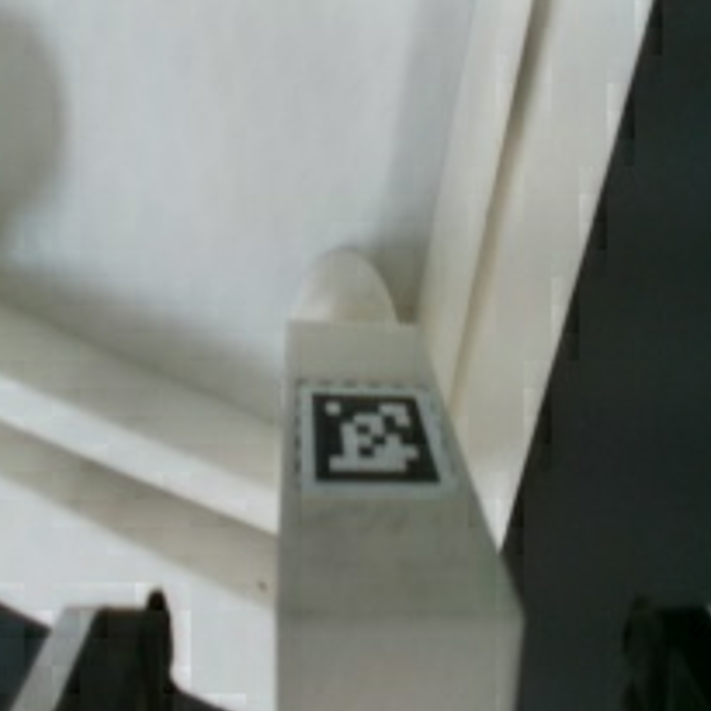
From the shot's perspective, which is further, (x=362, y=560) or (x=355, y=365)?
(x=355, y=365)

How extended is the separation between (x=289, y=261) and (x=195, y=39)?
4.1 centimetres

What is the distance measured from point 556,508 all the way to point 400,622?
12.5 centimetres

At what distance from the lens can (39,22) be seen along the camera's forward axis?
0.141m

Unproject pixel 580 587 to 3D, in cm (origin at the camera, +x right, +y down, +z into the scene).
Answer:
(7.6, 4.4, 18.5)

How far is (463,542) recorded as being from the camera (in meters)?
0.080

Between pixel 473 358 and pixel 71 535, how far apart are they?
0.341 feet

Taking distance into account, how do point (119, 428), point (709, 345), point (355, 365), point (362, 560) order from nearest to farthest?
point (362, 560), point (355, 365), point (119, 428), point (709, 345)

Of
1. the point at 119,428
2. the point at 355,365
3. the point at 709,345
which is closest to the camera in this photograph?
the point at 355,365

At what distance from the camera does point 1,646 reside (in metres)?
0.173

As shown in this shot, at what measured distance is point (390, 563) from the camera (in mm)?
76

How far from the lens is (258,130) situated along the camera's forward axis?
15.0 cm

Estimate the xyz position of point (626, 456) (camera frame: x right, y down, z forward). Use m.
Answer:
(0.088, 0.018, 0.178)

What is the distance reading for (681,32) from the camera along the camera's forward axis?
15.6cm

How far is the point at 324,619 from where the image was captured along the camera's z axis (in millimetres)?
69

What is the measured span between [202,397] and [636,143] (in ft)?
0.438

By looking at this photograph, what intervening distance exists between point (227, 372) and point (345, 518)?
3.42 inches

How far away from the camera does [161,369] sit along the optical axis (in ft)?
0.521

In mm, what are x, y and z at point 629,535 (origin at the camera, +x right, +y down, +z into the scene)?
(92, 34, 183)

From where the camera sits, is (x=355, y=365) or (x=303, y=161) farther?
(x=303, y=161)

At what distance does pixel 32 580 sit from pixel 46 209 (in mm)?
55

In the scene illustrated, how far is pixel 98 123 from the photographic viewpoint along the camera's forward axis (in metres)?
0.146

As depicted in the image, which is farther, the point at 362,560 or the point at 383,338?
the point at 383,338
